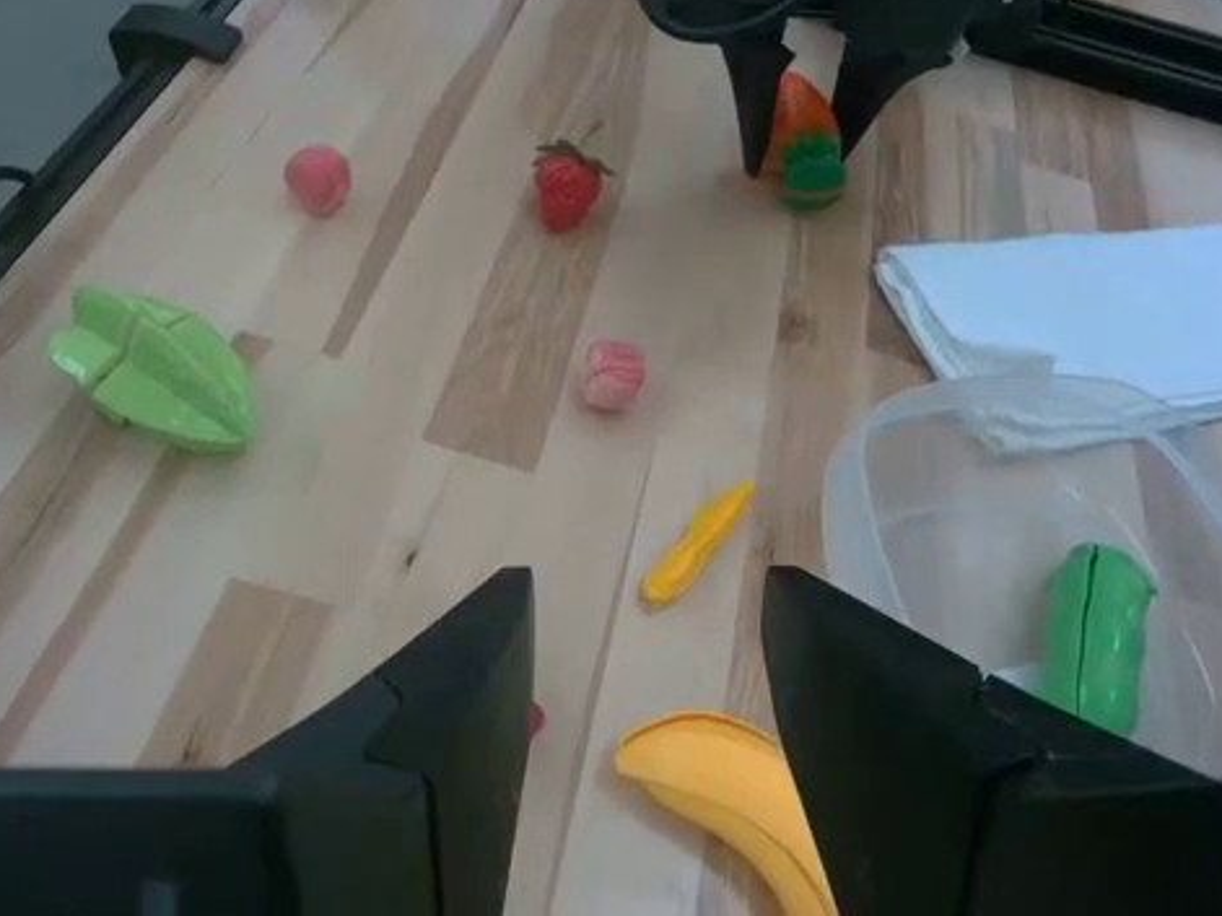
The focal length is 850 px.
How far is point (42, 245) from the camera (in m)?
0.35
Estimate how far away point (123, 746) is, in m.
0.26
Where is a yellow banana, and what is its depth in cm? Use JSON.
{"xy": [725, 771], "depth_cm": 25.5}
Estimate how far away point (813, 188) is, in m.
0.43
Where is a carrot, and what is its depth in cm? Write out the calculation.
Pixel: (800, 125)
Edges: (800, 208), (818, 88)
Size in pixels = sqrt((818 - 800)^2 + (208 - 88)^2) = 121 px
True size ≈ 6.4 cm
Depth = focal length * true size / size in pixels = 850 * 6.4 / 121 = 45.0 cm
